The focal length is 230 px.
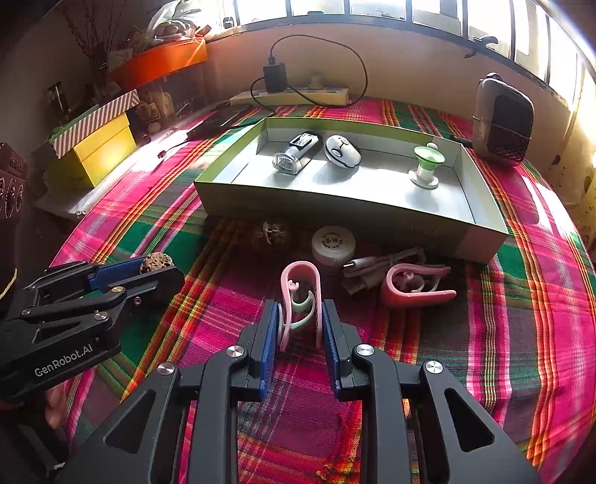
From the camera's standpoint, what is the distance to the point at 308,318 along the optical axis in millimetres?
109

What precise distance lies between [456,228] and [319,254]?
3.66 inches

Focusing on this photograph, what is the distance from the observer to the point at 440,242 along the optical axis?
13.4cm

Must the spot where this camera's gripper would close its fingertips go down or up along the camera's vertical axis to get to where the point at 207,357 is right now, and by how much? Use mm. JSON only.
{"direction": "down", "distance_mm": 25}

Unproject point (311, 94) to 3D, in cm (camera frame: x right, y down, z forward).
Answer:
(3.1, -30.7, 37.6)

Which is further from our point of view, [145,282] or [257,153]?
[257,153]

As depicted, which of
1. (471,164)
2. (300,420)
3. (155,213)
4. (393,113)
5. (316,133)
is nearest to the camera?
(300,420)

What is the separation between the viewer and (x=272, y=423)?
0.296 ft

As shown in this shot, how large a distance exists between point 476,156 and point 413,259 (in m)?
0.272

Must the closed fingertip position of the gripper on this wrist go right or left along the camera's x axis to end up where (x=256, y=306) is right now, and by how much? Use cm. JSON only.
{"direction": "left", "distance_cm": 2.5}

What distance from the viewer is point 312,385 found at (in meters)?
0.103

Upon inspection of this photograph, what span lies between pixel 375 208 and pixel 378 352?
8.8 cm

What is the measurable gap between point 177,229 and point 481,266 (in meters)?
0.256

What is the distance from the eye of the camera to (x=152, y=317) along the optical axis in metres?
0.133

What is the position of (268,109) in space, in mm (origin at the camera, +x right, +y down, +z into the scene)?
(-56, -284, 398)

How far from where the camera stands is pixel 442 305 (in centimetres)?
12.2

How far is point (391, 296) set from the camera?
11.7cm

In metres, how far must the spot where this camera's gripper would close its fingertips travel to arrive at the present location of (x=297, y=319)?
0.015

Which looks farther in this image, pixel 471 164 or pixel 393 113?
pixel 393 113

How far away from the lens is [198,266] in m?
0.158

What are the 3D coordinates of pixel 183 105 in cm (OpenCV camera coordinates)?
(-28.7, -36.7, 44.9)

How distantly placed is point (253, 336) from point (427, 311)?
10.3 centimetres

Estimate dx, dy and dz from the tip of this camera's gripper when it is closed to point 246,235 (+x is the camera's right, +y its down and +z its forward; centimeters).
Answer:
(-3.9, -4.7, 4.2)

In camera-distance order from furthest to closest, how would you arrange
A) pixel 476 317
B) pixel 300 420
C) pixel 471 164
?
pixel 471 164, pixel 476 317, pixel 300 420

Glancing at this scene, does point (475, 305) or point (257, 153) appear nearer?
point (475, 305)

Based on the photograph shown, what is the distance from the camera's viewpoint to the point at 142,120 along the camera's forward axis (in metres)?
0.423

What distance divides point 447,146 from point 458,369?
22.8 centimetres
